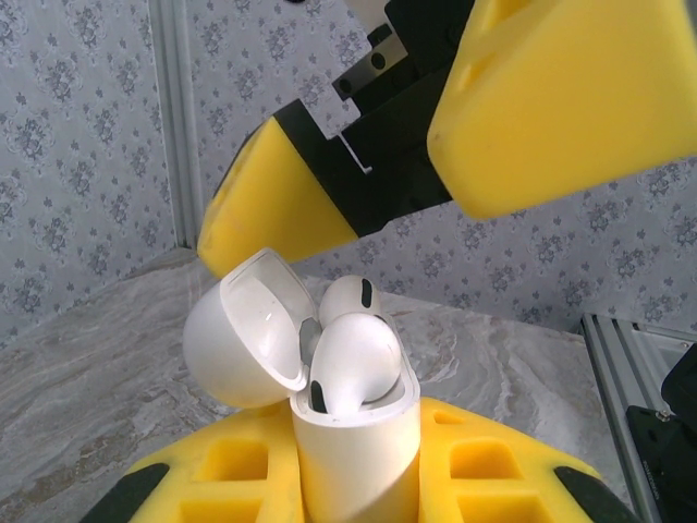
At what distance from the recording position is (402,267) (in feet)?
2.481

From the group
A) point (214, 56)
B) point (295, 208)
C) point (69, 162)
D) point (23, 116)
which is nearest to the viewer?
point (295, 208)

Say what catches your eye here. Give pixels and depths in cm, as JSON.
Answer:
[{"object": "rounded hinged lid", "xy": [240, 338], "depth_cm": 6.0}, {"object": "small glossy white charging case", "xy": [354, 452], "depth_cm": 6.1}]

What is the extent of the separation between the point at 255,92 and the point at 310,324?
2.330 ft

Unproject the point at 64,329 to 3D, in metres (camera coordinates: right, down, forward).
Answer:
(-0.380, 0.089, 0.557)

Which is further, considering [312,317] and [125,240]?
[125,240]

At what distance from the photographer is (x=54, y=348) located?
20.56 inches

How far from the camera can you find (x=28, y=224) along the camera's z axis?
546mm

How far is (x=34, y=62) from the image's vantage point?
1.702 feet

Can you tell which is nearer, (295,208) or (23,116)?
(295,208)

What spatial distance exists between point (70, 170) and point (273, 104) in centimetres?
31.7

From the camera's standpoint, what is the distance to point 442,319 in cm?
64.1

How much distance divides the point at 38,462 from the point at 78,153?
41.0 cm

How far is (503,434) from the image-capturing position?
0.243 feet

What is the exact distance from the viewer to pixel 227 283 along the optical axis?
2.70 inches

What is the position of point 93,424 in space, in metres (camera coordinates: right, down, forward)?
(-0.262, 0.163, 0.426)

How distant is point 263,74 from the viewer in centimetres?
69.1

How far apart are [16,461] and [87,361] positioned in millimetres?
138
